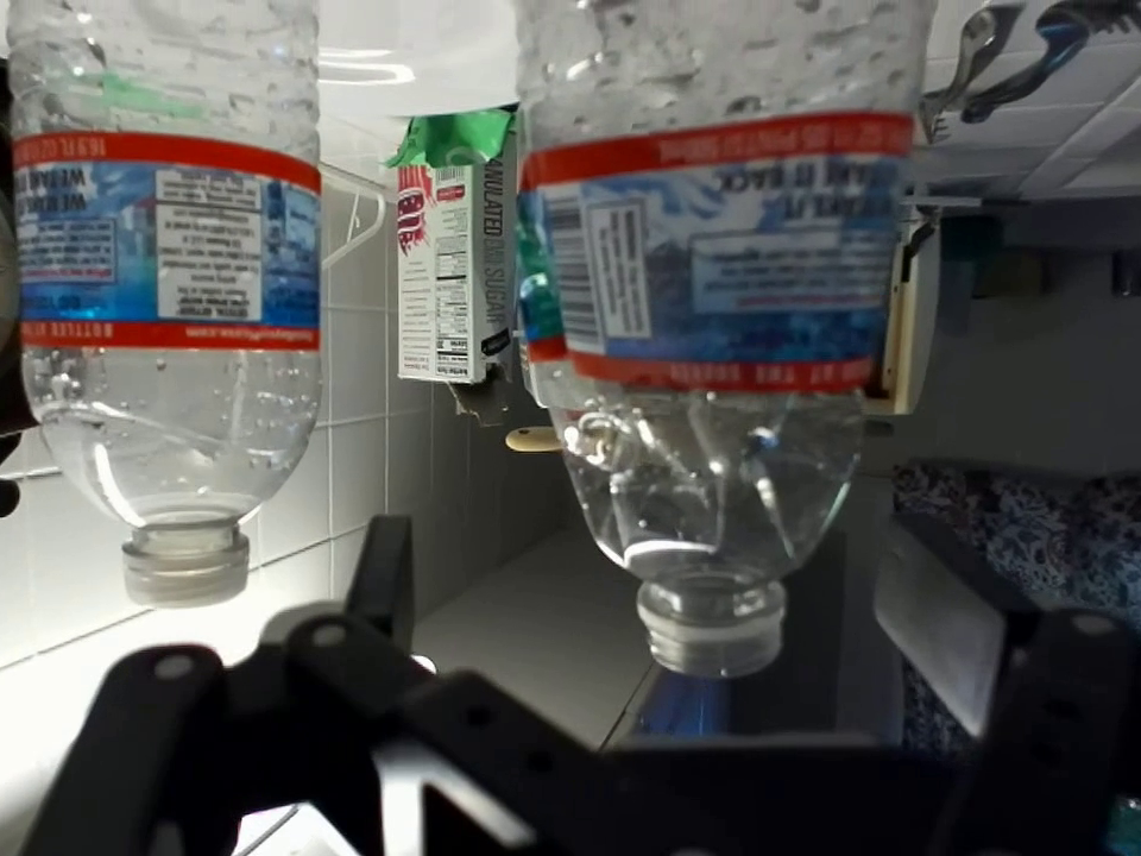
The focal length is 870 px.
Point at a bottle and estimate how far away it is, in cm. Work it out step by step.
Pixel: (161, 87)
Edge pixels: (22, 304), (318, 300)
Size in pixels = √((318 - 22)² + (304 - 300)²) = 296 px
Actual size ≈ 6.0 cm
Depth = focal length · actual size / size in pixels = 870 · 6.0 / 296 = 17.6 cm
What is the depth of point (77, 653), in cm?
58.2
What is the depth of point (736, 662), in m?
0.163
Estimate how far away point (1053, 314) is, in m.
1.276
